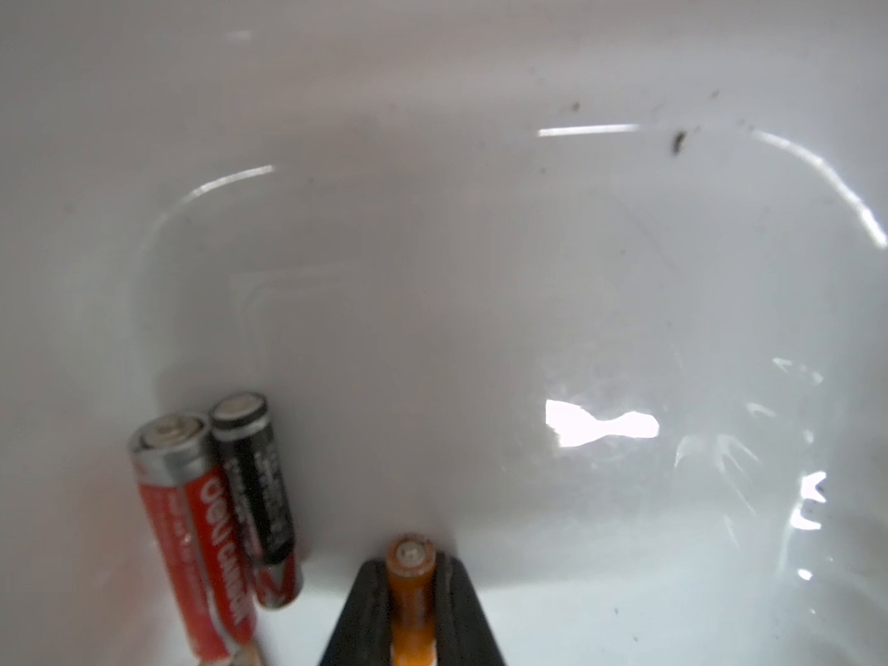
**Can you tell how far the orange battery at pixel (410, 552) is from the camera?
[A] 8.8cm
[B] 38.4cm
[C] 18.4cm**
[A] 8.8cm

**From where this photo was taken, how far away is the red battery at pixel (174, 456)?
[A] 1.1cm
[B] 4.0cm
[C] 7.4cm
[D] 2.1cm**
[C] 7.4cm

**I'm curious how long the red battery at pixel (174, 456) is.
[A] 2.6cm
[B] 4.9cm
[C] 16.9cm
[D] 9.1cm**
[B] 4.9cm

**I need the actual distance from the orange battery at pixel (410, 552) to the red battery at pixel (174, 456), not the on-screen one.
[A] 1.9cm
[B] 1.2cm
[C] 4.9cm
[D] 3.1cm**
[C] 4.9cm

